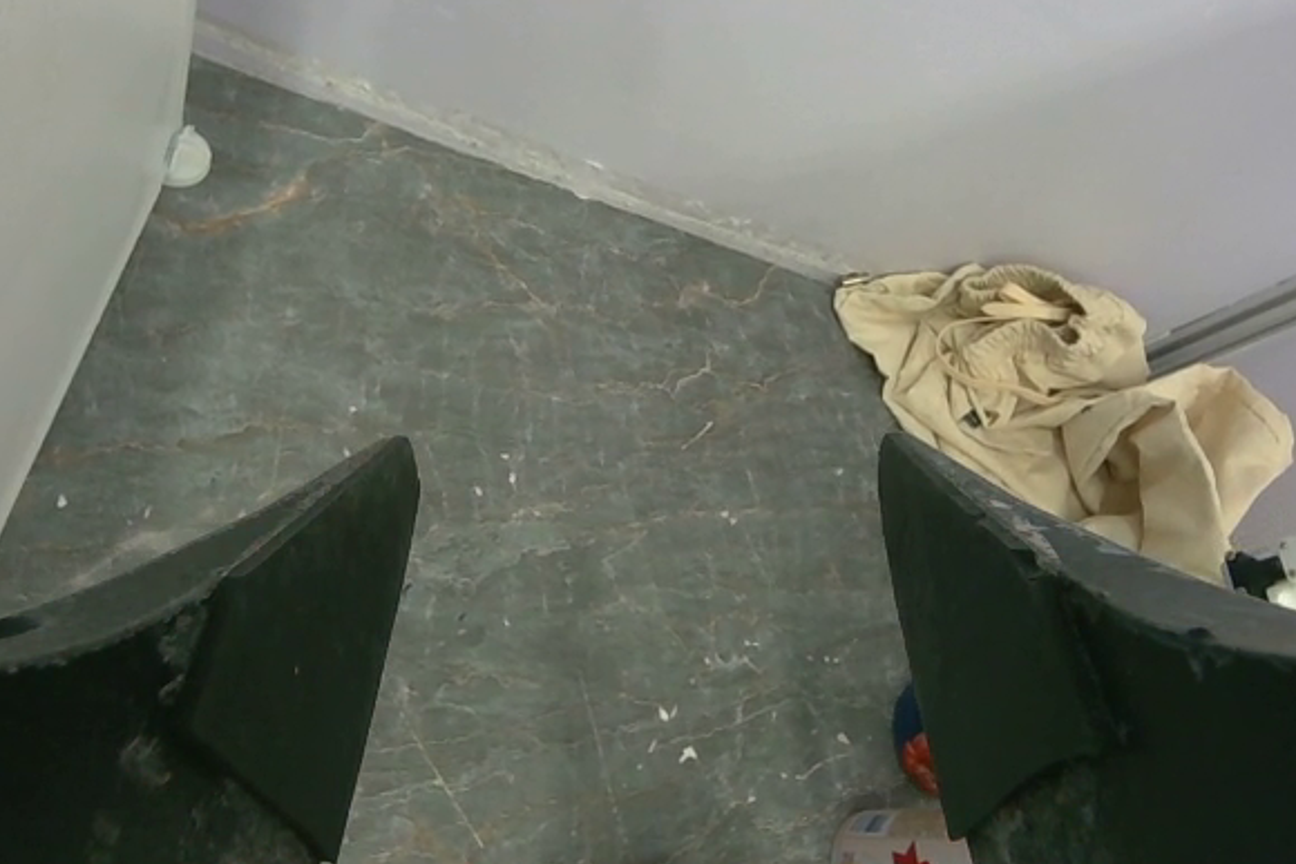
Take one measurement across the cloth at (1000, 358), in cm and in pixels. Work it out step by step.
Real span: about 32.7 cm
Edges: (863, 279), (1250, 501)
Span in the image = sqrt((1250 - 863)^2 + (501 - 279)^2) = 446 px
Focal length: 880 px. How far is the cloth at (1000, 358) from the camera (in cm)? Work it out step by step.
Distance = focal length * real span / span in the image = 880 * 32.7 / 446 = 64.5 cm
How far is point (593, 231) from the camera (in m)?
0.599
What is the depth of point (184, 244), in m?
0.451
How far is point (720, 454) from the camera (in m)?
0.573
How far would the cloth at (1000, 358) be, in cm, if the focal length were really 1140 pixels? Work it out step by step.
Distance = focal length * real span / span in the image = 1140 * 32.7 / 446 = 83.6 cm
